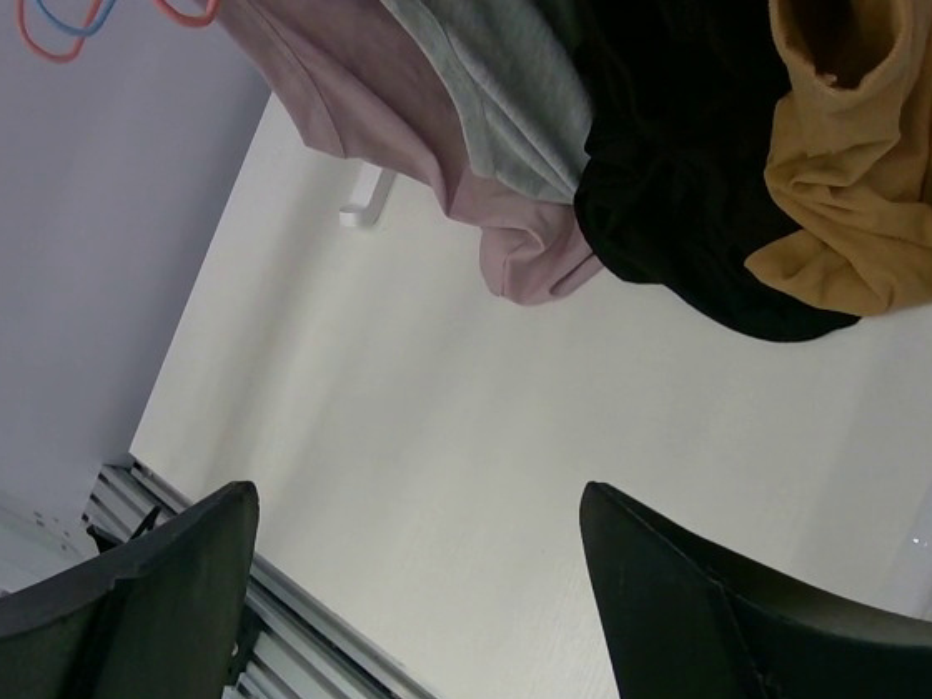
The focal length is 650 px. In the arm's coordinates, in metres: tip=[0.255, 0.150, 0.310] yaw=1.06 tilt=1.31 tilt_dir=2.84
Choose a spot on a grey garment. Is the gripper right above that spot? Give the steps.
Grey garment: at (498, 54)
Spot straight below the gripper: (739, 587)
Gap right in the picture ≈ -0.039 m
Gap up in the picture ≈ 0.278 m
Picture right, in the arm's axes = (cos(yaw), sin(yaw)) = (cos(1.06), sin(1.06)) = (0.489, 0.872)
Picture up, in the arm's axes = (-sin(yaw), cos(yaw)) = (-0.872, 0.489)
Move = gap right × picture right + gap up × picture up = -0.039 × (0.489, 0.872) + 0.278 × (-0.872, 0.489) = (-0.261, 0.102) m
Target = tip + move = (0.255, 0.150) + (-0.261, 0.102) = (-0.006, 0.252) m
Length of the move = √((-0.261)² + 0.102²) = 0.280 m
Lined up (within 0.02 m)? 0.280 ≥ 0.02, so no
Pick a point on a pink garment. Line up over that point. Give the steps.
Pink garment: at (361, 95)
Spot straight below the gripper: (739, 587)
Gap right in the picture ≈ -0.142 m
Gap up in the picture ≈ 0.313 m
Picture right, in the arm's axes = (cos(yaw), sin(yaw)) = (cos(1.06), sin(1.06)) = (0.489, 0.872)
Picture up, in the arm's axes = (-sin(yaw), cos(yaw)) = (-0.872, 0.489)
Move = gap right × picture right + gap up × picture up = -0.142 × (0.489, 0.872) + 0.313 × (-0.872, 0.489) = (-0.342, 0.029) m
Target = tip + move = (0.255, 0.150) + (-0.342, 0.029) = (-0.087, 0.179) m
Length of the move = √((-0.342)² + 0.029²) = 0.343 m
Already lined up (within 0.02 m)? 0.343 ≥ 0.02, so no
